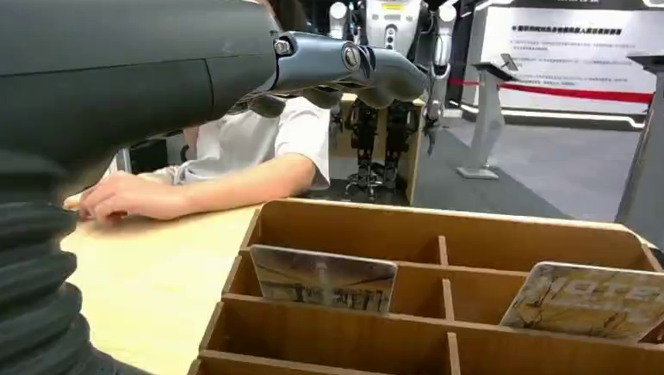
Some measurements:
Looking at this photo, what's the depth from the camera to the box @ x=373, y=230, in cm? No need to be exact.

Somewhere near 18 cm.

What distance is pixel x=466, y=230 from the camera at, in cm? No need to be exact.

About 17 cm.

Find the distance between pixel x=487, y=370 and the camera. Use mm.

About 142 mm from the camera.

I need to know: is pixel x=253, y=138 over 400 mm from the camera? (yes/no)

yes

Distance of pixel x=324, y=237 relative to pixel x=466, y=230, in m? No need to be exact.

roughly 0.07 m

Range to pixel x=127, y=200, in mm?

Roughly 470 mm.

